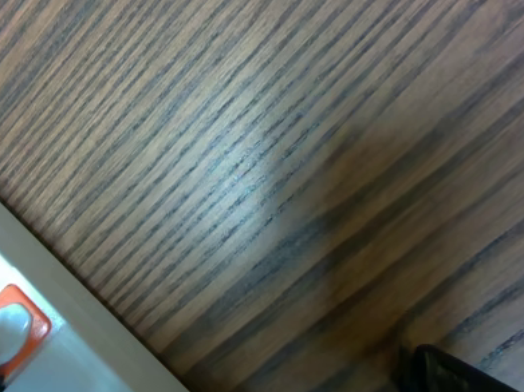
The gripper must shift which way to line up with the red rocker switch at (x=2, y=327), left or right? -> Easy: left.
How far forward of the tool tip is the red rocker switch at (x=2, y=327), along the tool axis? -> Approximately 0.9 cm.
